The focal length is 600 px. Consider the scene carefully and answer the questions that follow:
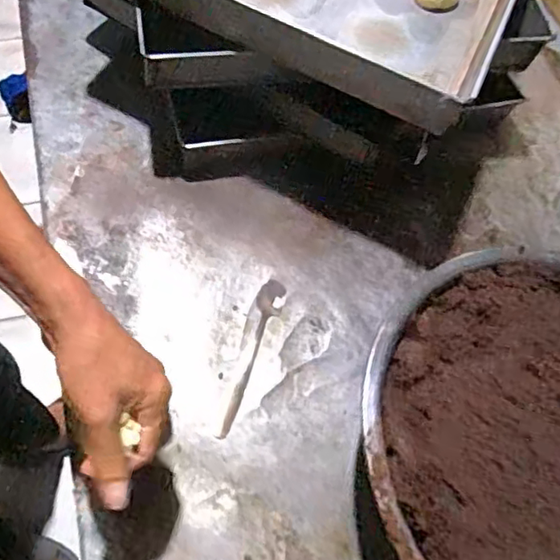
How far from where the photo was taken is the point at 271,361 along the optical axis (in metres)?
0.660

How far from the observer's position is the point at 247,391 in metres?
0.641

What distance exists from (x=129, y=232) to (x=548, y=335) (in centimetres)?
42.4

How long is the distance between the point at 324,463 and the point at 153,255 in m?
0.272

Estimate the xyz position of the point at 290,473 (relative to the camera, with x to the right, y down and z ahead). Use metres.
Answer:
(0.004, 0.177, 0.616)

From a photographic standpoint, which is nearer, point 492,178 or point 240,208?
point 240,208

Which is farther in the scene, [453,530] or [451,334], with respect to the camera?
[451,334]

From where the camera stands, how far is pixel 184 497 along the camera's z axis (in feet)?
1.937

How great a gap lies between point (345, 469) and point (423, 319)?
6.54 inches

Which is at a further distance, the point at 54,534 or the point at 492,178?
the point at 54,534

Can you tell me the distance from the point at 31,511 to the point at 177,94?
0.870 metres

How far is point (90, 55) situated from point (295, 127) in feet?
1.059

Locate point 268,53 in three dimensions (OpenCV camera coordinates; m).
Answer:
(-0.011, -0.233, 0.589)

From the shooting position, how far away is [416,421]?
54.2 cm

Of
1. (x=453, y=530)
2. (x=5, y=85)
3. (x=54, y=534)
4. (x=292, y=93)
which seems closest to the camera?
(x=453, y=530)

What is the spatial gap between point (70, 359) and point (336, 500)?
1.040 feet

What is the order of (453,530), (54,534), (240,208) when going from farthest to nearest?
(54,534)
(240,208)
(453,530)

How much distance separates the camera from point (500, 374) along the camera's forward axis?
563 millimetres

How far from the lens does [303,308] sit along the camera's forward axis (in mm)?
685

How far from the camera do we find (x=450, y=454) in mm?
532

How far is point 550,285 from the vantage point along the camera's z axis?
23.89 inches

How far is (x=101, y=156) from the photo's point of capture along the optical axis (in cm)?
70.5

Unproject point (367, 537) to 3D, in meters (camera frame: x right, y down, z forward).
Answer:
(0.072, 0.224, 0.611)
